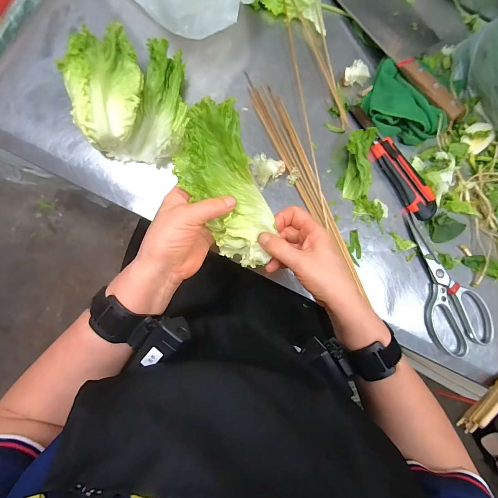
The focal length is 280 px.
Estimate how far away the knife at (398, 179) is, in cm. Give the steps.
Opposite edges: (373, 142), (432, 216)
True size parallel to the image plane ~ 15.0 cm
Apparent size = sqrt((432 - 373)**2 + (216 - 142)**2) = 95 px
Depth = focal length * true size / apparent size = 280 * 15.0 / 95 = 44.2 cm
